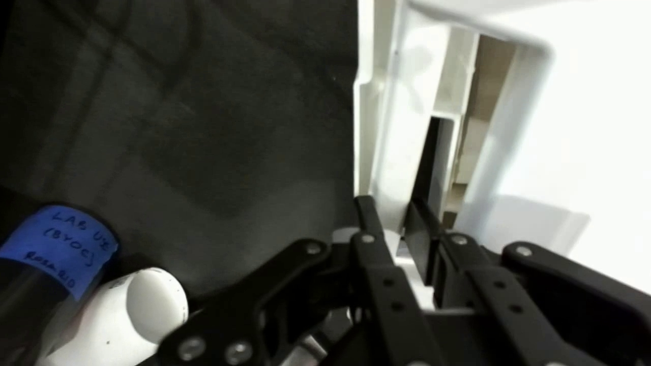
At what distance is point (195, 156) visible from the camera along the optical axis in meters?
0.224

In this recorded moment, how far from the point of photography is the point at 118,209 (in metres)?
0.253

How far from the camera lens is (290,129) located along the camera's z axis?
208 millimetres

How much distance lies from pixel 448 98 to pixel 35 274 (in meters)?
0.238

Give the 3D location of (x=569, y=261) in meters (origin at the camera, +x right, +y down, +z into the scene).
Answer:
(0.075, 0.024, 0.115)

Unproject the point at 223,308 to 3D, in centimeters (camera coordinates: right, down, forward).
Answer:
(-2.5, 3.1, 9.2)

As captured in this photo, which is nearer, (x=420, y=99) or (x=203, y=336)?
(x=203, y=336)

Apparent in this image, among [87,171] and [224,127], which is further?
[87,171]

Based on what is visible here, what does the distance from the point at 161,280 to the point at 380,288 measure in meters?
0.225

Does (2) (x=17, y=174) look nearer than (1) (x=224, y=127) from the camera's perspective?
No

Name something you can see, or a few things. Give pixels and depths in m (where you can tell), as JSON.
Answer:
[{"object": "lid", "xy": [585, 153]}, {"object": "white cup", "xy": [152, 305], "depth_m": 0.255}, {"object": "blue label", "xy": [66, 244], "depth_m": 0.229}]

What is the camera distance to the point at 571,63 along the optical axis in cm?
11.8

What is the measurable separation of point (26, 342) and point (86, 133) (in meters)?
0.118

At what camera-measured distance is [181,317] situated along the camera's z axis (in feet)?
0.883

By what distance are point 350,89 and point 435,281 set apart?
104 millimetres

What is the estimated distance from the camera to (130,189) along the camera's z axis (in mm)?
242

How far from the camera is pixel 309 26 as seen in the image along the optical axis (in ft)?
0.576

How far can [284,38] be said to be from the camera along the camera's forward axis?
0.589ft
